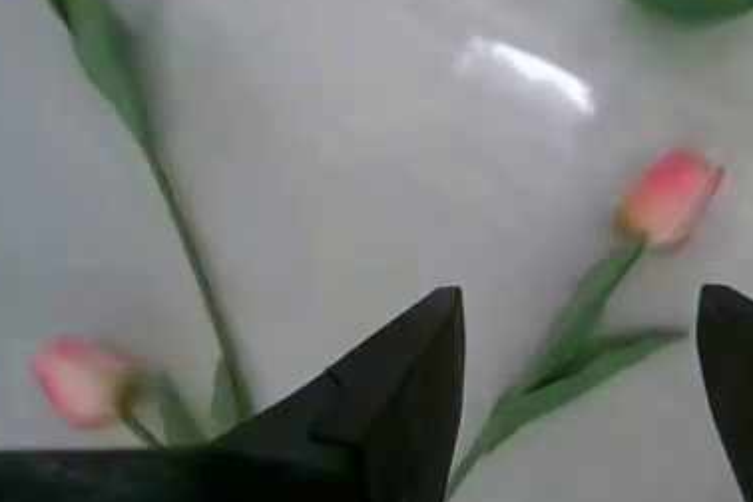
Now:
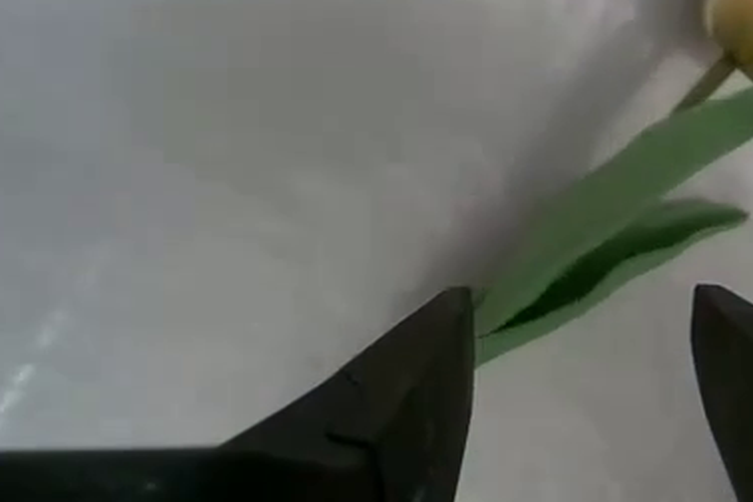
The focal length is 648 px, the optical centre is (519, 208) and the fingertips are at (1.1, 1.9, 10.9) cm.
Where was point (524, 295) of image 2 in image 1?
[538, 381]
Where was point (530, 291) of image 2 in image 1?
[540, 378]
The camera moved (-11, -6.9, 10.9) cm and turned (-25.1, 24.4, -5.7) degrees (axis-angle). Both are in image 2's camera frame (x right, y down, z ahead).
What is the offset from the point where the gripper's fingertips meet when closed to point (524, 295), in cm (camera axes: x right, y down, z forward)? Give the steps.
Match in image 1: (538, 381)
Lens distortion: small
Without the rotation = (538, 381) rotated by (25.1, -24.4, 5.7) degrees = (242, 76)
Shift in x = 242 - 524 = -282 px
Pixels from centre = 242 - 519 = -277 px
Depth = (focal length × move right - pixels from centre × move ahead) / shift = (648 × (-11) - (-277) × 10.9) / (-282) = (-7128 - (-3019.3)) / (-282) = -4108.7 / (-282) = 14.6 cm
Right of the camera = (x - centre x) × depth / focal length = (524 - 519) × 14.6 / 648 = 0.1 cm
Down from the camera = (y - centre y) × depth / focal length = (295 - 208) × 14.6 / 648 = 2.0 cm
Offset = (right, down, depth) - fingertips = (0.1, 2.0, 14.6) - (1.1, 1.9, 10.9) = (-1.0, 0.1, 3.7) cm
Between the fingers? no
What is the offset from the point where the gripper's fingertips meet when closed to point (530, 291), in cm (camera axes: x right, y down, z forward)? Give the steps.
Match in image 1: (540, 378)
Lens distortion: small
Without the rotation = (540, 378) rotated by (25.1, -24.4, 5.7) degrees = (244, 73)
Shift in x = 244 - 530 = -286 px
Pixels from centre = 244 - 519 = -275 px
Depth = (focal length × move right - pixels from centre × move ahead) / shift = (648 × (-11) - (-275) × 10.9) / (-286) = (-7128 - (-2997.5)) / (-286) = -4130.5 / (-286) = 14.4 cm
Right of the camera = (x - centre x) × depth / focal length = (530 - 519) × 14.4 / 648 = 0.2 cm
Down from the camera = (y - centre y) × depth / focal length = (291 - 208) × 14.4 / 648 = 1.8 cm
Offset = (right, down, depth) - fingertips = (0.2, 1.8, 14.4) - (1.1, 1.9, 10.9) = (-0.9, -0.1, 3.5) cm
Between the fingers? no
